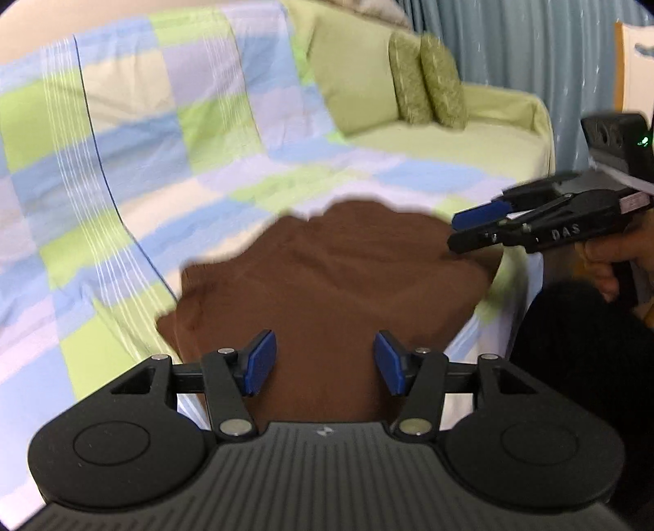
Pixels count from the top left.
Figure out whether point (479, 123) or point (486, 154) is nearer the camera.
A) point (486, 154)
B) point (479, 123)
A) point (486, 154)
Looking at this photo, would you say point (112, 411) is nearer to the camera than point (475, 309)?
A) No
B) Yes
B) Yes
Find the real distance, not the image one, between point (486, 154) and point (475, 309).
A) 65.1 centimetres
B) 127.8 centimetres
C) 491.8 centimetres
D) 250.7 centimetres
A) 65.1 centimetres
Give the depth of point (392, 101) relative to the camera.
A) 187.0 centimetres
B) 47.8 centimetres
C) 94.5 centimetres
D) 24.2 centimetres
C) 94.5 centimetres
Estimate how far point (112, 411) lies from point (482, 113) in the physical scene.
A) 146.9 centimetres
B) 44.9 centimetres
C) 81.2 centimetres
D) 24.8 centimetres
A) 146.9 centimetres
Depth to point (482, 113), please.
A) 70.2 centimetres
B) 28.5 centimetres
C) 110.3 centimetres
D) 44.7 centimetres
C) 110.3 centimetres
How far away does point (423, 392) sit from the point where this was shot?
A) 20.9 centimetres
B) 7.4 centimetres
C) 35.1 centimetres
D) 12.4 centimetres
B) 7.4 centimetres
